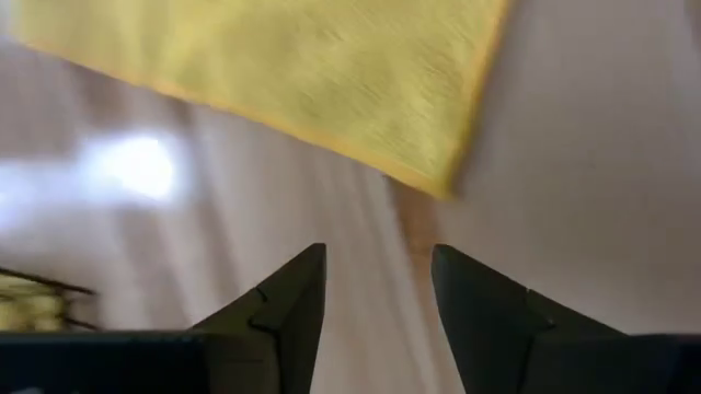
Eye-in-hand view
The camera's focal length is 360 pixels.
Q1. the depth at the point at 174,132?
A1. 17.4 centimeters

Q2. Farther one, the point at 181,70 or the point at 553,182?
A2. The point at 181,70

Q3. At what distance from the camera does the point at 113,41 appear?
A3. 18.4 centimeters

Q4. The point at 101,268 — depth?
A4. 21.8 centimeters

Q5. Find which of the point at 244,62 and the point at 571,104 lies farther from the camera.
A5. The point at 244,62

Q6. Work out how far the point at 553,182 is from the point at 244,62.
A6. 12.8 centimeters

Q7. How far apart are the point at 181,70 and the point at 571,104 in real space, point to point?
A7. 16.3 centimeters

